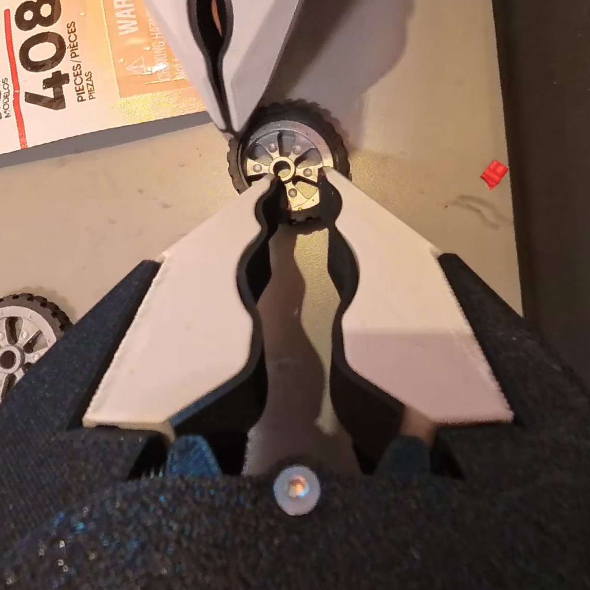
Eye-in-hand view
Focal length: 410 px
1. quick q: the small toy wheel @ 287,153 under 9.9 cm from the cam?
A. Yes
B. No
B
